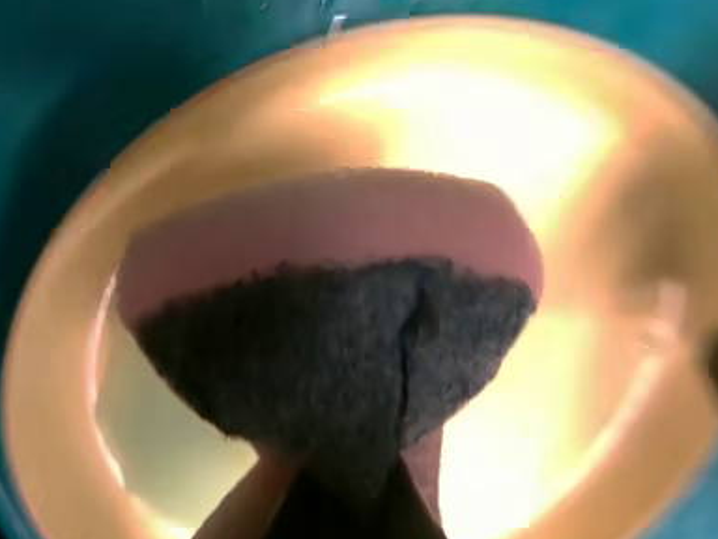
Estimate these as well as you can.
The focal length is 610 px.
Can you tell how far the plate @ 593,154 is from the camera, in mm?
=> roughly 152 mm
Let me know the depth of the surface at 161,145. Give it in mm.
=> roughly 129 mm
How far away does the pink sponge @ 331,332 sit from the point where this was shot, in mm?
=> roughly 82 mm
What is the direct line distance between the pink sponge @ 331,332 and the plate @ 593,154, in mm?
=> roughly 100 mm
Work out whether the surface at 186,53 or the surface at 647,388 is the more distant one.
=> the surface at 647,388
